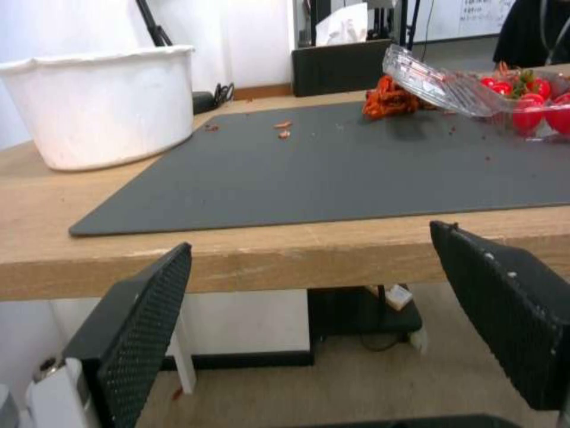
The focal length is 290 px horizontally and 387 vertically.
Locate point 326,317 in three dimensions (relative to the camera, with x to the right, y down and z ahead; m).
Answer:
(0.172, 0.300, 1.169)

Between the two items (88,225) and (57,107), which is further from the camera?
(57,107)

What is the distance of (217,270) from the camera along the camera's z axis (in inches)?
6.79

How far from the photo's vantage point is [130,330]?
7.8cm

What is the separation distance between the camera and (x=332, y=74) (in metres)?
0.653

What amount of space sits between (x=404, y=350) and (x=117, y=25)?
47.79 inches

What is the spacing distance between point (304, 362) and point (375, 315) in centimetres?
31.4

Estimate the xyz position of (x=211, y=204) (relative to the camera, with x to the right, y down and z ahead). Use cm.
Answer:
(-5.5, -0.7, 22.0)

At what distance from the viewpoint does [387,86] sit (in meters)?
0.425

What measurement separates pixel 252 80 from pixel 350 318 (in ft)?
2.554

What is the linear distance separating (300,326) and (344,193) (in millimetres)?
908

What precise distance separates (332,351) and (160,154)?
3.072 feet

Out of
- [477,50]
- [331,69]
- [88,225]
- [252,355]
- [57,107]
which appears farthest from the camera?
[477,50]

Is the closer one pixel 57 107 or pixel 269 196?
pixel 269 196

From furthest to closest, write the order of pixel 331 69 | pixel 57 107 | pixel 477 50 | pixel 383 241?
pixel 477 50 → pixel 331 69 → pixel 57 107 → pixel 383 241

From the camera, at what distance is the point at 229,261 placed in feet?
0.556

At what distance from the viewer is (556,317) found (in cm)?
6.6

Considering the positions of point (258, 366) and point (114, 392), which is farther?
point (258, 366)

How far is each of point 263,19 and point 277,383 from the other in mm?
869

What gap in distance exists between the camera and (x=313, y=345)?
1.121 meters

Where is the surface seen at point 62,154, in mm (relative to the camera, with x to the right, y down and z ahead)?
(-249, -54, 324)

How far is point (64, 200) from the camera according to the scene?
26.6cm

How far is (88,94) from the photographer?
0.297 meters
